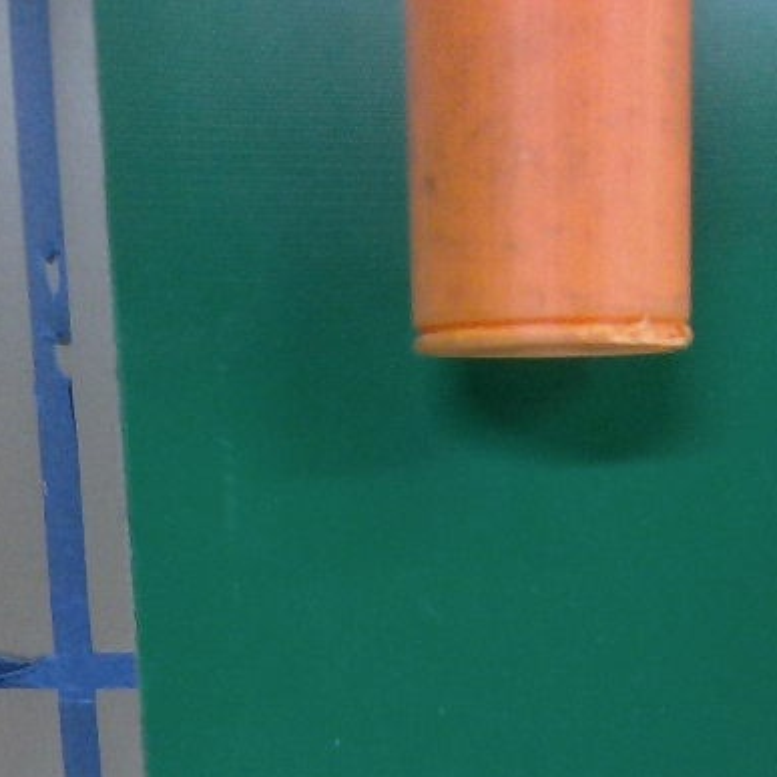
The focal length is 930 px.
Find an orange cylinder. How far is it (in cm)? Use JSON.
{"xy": [547, 103], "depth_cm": 13.5}
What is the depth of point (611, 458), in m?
0.176
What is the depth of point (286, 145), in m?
0.169
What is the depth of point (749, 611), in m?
0.180
